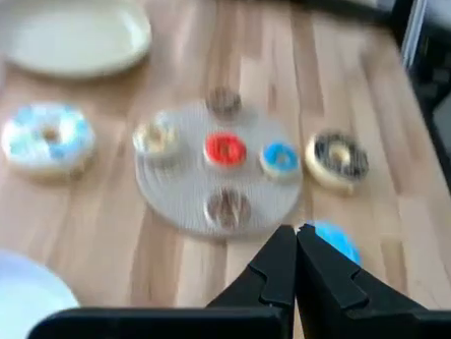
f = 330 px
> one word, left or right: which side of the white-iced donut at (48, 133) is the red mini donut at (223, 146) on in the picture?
right
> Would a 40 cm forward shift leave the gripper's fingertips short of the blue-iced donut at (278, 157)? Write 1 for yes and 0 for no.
0
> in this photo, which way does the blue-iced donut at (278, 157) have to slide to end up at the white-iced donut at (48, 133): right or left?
left
